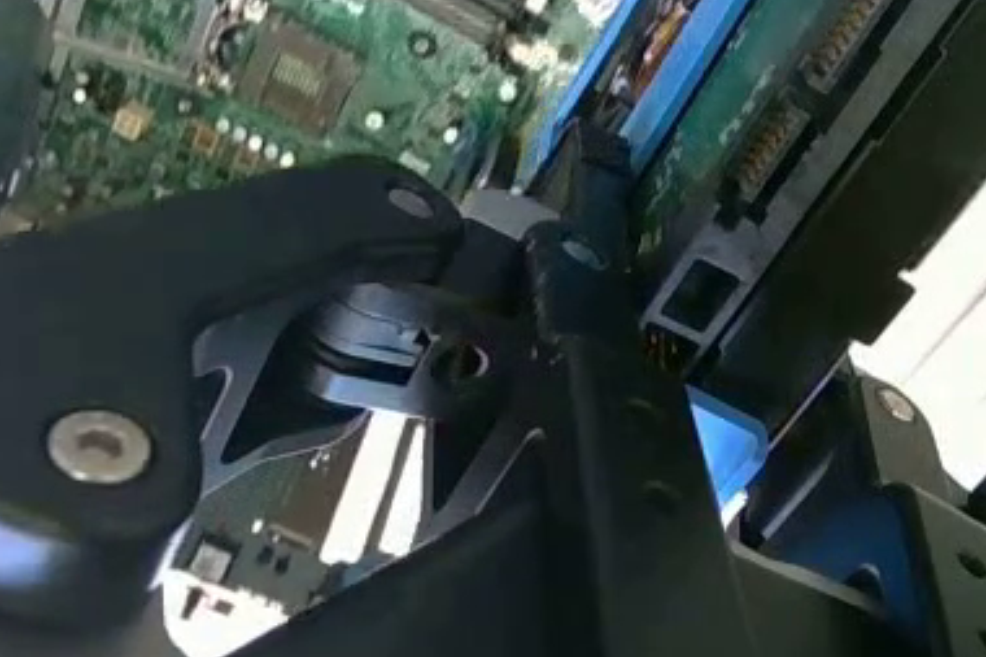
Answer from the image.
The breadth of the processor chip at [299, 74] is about 4.1 cm.
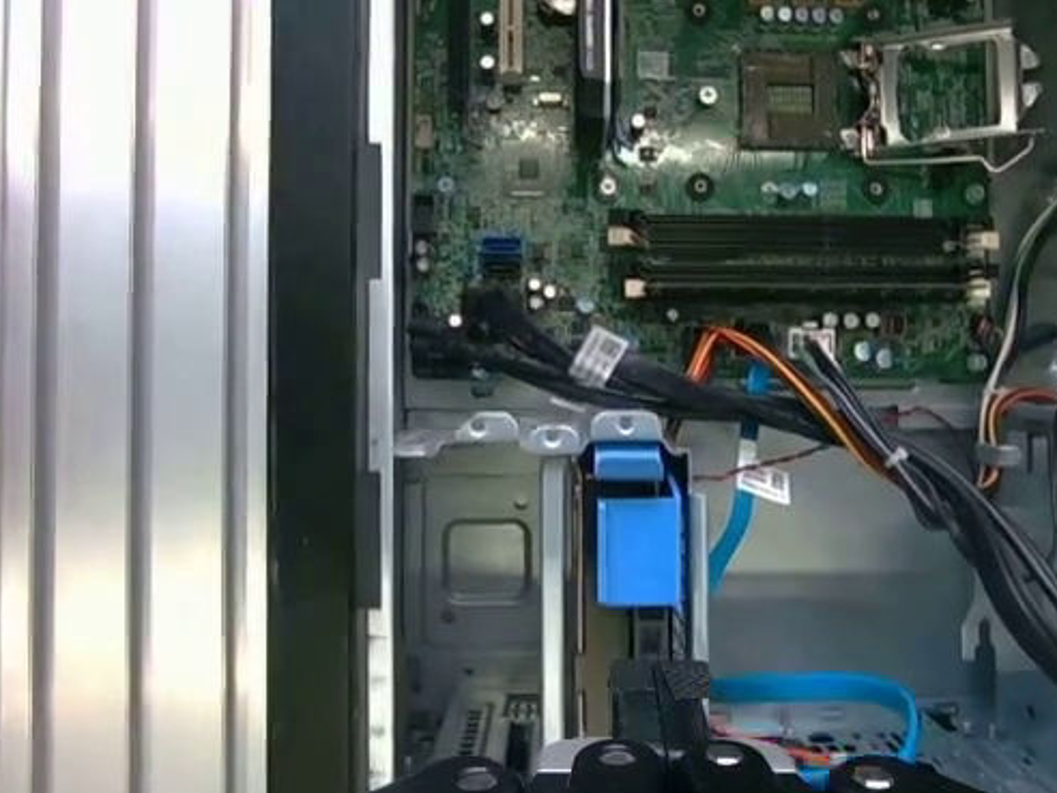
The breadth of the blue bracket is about 2.1 cm.
